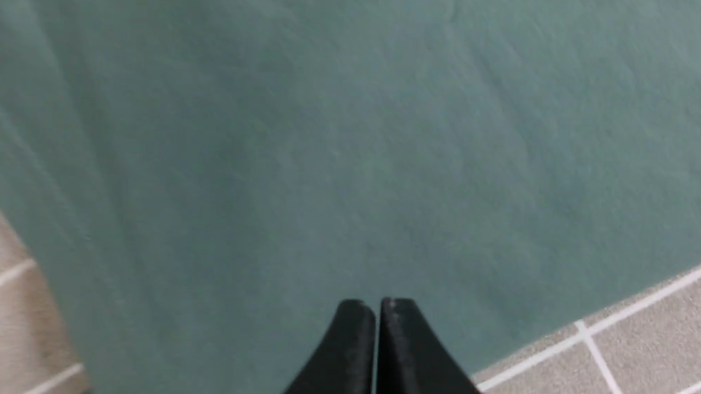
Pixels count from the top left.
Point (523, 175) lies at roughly 0.203m from the camera.
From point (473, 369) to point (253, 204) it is 0.095m.
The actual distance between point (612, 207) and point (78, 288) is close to 0.177m.
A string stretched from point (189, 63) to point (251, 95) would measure 0.021m.
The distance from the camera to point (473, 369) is 0.219m.
